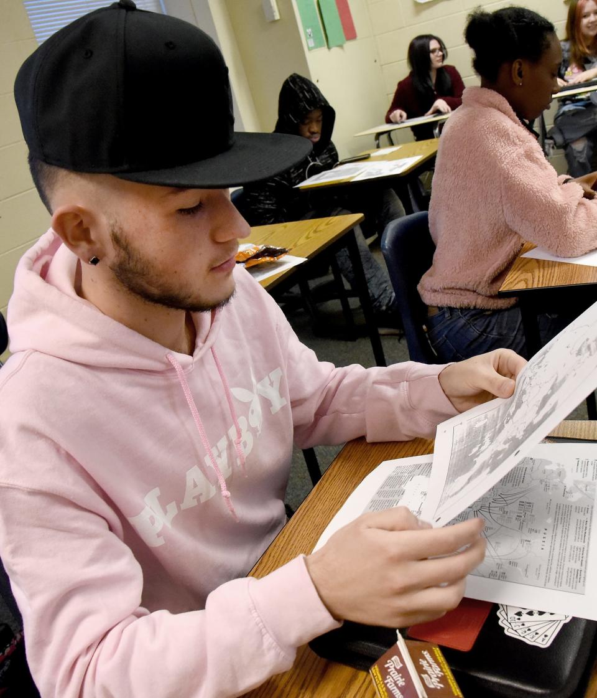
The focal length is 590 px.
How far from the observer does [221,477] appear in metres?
0.83

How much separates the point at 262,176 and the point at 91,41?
0.23 m

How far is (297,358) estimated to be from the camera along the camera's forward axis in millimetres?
1053

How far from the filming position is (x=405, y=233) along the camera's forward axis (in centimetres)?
168

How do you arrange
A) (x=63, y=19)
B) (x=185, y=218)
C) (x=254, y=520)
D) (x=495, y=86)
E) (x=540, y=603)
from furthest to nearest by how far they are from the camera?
1. (x=63, y=19)
2. (x=495, y=86)
3. (x=254, y=520)
4. (x=185, y=218)
5. (x=540, y=603)

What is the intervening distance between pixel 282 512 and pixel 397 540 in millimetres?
480

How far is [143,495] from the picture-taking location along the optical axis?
75 cm

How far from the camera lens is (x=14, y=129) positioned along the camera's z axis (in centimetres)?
275

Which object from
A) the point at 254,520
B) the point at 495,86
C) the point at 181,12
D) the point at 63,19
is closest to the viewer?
the point at 254,520

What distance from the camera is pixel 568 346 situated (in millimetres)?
672

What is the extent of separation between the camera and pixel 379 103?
584 centimetres

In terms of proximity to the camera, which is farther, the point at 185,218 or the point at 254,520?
the point at 254,520

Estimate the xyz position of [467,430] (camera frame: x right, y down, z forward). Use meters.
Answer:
(0.23, 0.11, 0.79)

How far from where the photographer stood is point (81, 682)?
1.89 feet

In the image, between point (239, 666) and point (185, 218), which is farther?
point (185, 218)

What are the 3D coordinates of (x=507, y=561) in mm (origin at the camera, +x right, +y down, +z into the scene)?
(212, 216, 602)

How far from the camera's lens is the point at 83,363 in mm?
719

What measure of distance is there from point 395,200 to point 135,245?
339 centimetres

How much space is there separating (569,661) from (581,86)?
14.2 ft

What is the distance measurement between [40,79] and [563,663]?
0.76 m

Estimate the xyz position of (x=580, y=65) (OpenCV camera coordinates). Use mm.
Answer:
(2251, -2259, 4730)

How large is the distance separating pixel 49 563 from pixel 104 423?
0.59 ft
